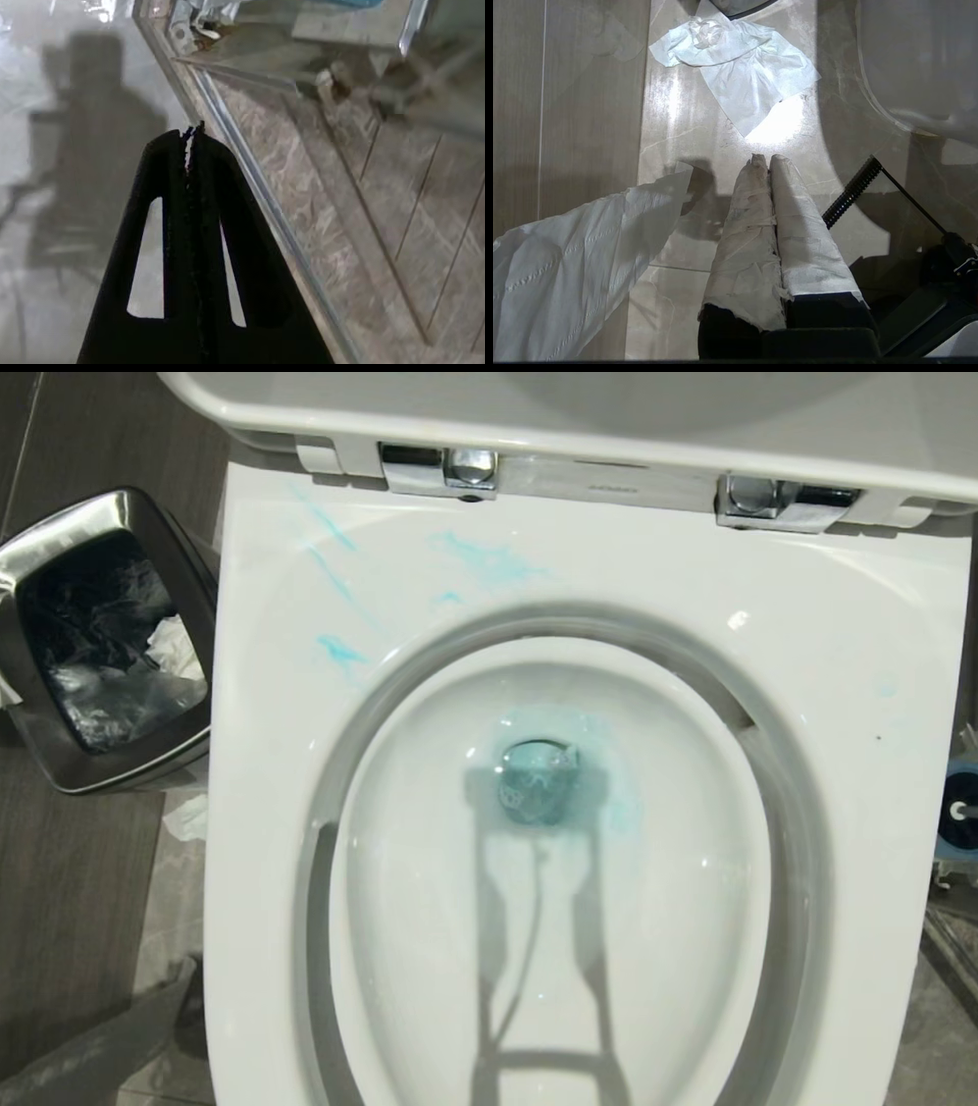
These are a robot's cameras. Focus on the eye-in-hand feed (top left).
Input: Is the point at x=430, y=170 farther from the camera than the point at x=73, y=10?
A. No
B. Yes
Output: B.
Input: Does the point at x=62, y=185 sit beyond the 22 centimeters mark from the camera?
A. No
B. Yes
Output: B.
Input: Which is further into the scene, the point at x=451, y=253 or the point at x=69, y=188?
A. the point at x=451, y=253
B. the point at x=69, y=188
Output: A.
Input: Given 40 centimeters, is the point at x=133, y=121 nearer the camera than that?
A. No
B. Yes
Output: A.
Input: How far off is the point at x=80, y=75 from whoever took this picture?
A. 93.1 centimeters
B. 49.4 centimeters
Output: B.
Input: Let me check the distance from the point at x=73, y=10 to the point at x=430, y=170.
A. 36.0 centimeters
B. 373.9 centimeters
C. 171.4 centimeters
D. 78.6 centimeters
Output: A.
